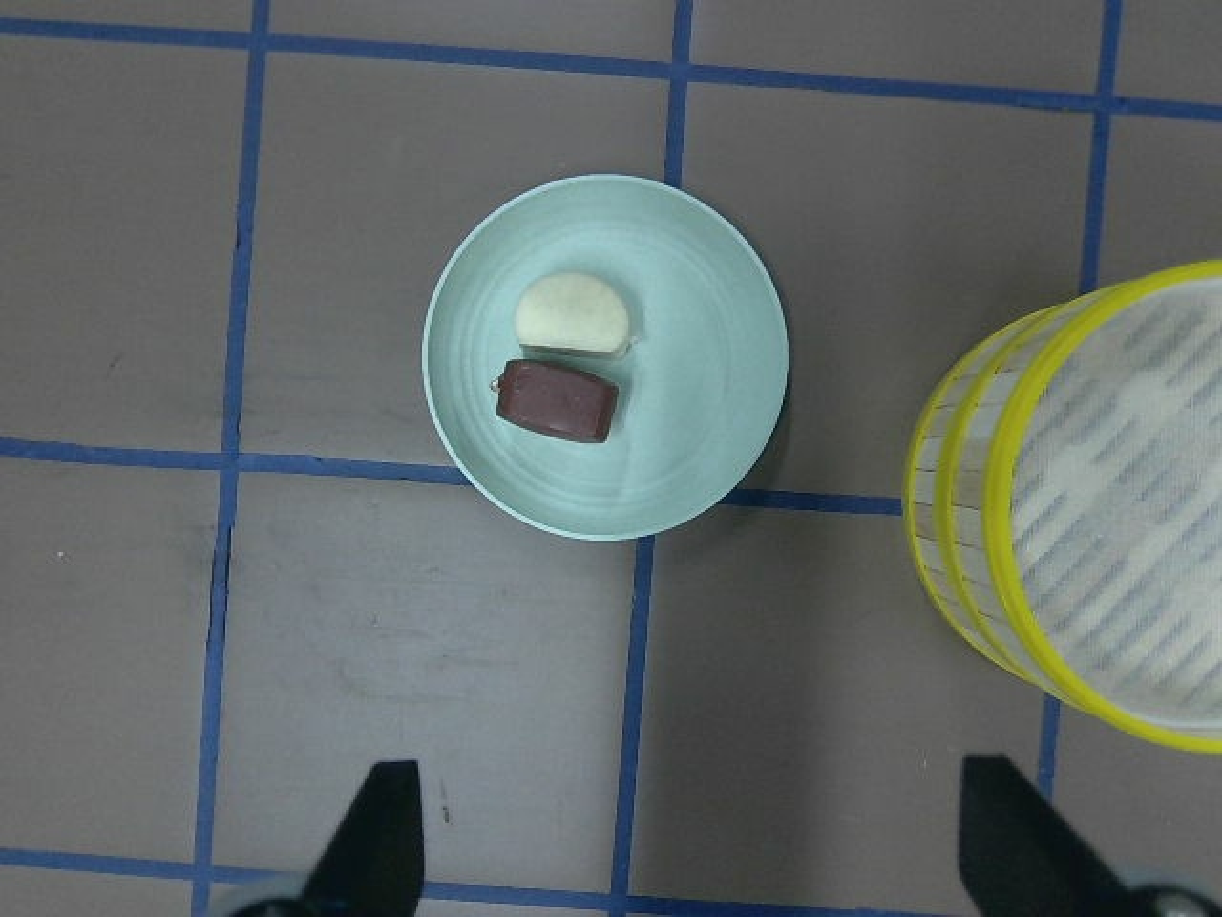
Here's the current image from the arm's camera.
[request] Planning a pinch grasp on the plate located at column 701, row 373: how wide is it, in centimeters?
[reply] 20.1 cm
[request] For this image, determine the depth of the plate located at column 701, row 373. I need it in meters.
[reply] 0.509 m
